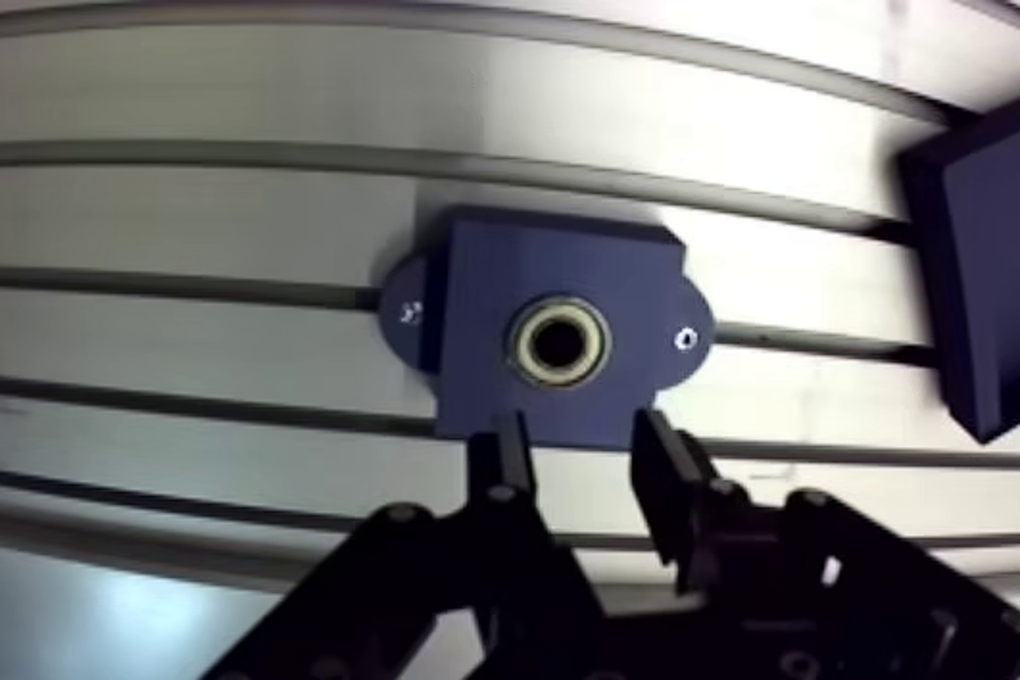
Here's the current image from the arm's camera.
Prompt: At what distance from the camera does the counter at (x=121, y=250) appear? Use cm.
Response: 25.1

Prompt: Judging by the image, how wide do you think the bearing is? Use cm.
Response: 3.2

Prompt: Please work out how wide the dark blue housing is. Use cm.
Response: 7.8

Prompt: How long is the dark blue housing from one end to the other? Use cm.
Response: 12.0

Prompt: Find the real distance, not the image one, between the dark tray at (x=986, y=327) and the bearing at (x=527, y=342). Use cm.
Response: 18.2

